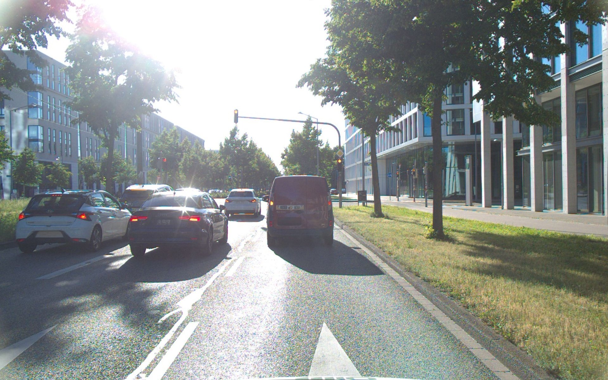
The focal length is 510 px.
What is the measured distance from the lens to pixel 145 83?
23.4 metres

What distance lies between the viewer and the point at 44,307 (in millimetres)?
6782

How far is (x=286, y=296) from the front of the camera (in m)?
7.16

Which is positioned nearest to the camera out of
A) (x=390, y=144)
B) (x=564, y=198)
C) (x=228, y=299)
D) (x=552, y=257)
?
(x=228, y=299)

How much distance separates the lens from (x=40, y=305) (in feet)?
22.5

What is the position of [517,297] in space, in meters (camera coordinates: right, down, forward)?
(2.58, 1.31, 6.33)

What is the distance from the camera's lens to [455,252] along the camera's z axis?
10848mm

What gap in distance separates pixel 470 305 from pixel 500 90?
7860 millimetres

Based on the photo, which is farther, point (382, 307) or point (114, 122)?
point (114, 122)

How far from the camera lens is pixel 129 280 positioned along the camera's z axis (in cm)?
874

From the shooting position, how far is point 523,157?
3713cm

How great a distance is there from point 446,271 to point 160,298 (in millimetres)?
4427

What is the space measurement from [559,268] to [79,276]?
8369 mm

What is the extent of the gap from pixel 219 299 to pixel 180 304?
20.9 inches

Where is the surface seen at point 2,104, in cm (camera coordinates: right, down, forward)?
(-829, -214, 1384)

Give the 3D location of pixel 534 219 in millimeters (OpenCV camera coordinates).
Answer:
(9950, 1386, 22568)

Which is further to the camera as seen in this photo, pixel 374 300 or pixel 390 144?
pixel 390 144

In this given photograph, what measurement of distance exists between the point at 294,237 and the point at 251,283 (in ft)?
16.6

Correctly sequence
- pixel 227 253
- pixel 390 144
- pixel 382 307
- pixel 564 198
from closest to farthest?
pixel 382 307, pixel 227 253, pixel 564 198, pixel 390 144

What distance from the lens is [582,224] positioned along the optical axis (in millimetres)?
19163

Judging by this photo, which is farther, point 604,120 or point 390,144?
point 390,144

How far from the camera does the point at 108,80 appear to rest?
72.1ft

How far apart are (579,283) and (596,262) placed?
2.36m
